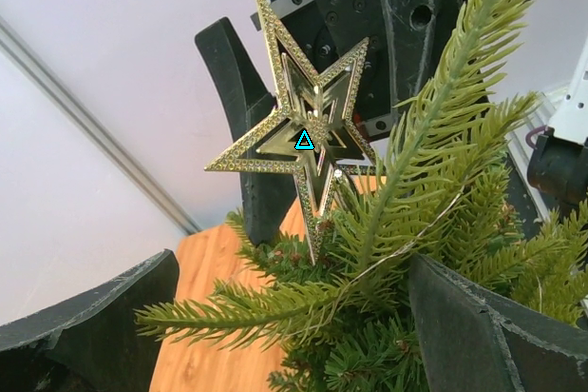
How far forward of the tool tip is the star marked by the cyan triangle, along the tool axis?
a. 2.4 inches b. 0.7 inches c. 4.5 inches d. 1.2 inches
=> d. 1.2 inches
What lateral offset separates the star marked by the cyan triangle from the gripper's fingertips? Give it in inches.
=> Right 0.2 inches
